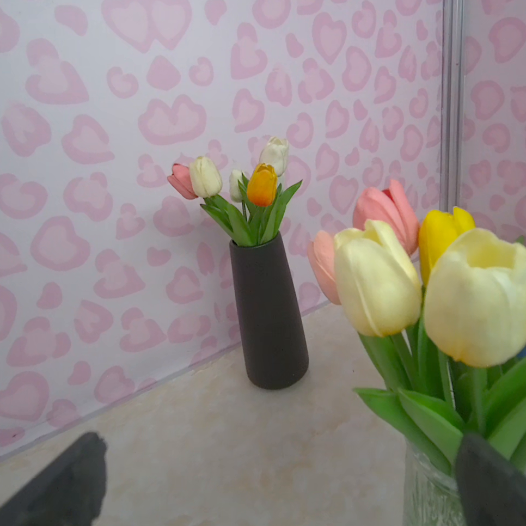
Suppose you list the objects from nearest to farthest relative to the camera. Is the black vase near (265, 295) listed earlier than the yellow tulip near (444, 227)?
no
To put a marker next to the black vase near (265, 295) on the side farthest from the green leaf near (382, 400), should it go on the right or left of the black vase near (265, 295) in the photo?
left
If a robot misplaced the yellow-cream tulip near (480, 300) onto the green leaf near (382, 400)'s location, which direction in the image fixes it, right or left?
right
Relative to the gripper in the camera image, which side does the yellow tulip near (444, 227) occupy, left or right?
right
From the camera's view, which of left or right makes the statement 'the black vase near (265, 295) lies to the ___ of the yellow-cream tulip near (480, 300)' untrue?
right
